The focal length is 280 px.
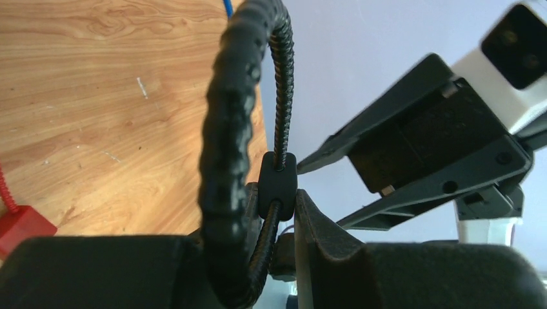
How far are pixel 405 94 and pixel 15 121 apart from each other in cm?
28.4

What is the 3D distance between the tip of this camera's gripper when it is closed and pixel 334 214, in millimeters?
755

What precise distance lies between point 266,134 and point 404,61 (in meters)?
0.379

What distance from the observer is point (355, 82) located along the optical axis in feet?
2.282

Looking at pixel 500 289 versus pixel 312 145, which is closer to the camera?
pixel 500 289

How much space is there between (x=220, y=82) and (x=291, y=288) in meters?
1.056

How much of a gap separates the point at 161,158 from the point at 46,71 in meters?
0.156

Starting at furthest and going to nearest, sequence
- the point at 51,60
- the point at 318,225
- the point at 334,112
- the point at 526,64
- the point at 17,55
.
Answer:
the point at 334,112 → the point at 51,60 → the point at 17,55 → the point at 526,64 → the point at 318,225

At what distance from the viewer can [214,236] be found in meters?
0.047

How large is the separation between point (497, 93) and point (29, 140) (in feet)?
1.110

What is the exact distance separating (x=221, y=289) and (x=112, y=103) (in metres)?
0.294

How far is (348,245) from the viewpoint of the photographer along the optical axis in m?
0.073

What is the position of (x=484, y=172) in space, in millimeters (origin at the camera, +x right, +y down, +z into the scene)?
(123, 9, 164)

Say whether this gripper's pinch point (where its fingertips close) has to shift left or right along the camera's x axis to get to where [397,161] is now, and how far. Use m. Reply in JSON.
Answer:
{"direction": "right", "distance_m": 0.090}

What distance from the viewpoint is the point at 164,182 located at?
362mm

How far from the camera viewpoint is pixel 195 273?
0.143 feet

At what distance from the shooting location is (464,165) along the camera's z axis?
0.551 ft

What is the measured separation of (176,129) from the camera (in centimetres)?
38.6

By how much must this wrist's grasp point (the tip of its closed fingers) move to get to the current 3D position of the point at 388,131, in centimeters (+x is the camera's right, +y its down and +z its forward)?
(8.4, -3.8, 6.0)

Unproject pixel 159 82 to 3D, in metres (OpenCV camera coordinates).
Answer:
(-0.151, -0.095, 0.353)

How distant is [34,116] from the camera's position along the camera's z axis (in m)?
0.219

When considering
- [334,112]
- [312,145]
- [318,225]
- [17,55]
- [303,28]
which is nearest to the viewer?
[318,225]

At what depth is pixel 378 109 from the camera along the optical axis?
0.190 m

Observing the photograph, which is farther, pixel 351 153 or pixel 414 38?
pixel 414 38

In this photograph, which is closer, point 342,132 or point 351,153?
point 342,132

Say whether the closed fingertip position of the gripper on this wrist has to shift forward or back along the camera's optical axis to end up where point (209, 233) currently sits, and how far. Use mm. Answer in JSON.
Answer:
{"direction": "back", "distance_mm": 102}

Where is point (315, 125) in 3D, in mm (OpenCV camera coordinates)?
(103, -87, 768)
